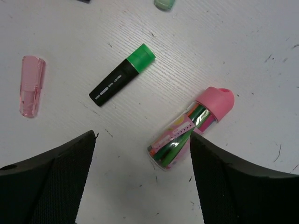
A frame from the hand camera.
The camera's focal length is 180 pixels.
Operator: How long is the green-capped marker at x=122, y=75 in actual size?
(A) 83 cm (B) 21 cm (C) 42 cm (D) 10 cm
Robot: D
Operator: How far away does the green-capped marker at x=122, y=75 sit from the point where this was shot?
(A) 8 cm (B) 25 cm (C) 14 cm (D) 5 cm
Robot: B
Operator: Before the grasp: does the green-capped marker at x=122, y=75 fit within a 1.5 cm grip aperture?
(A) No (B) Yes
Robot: A
